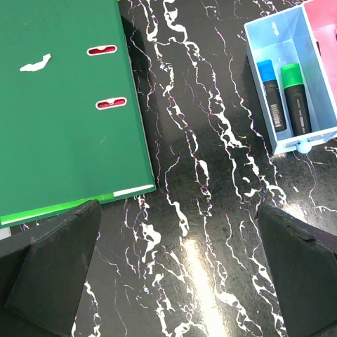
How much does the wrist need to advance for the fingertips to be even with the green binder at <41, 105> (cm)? About 21.6 cm.
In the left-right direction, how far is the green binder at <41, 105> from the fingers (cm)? Left 18.6 cm.
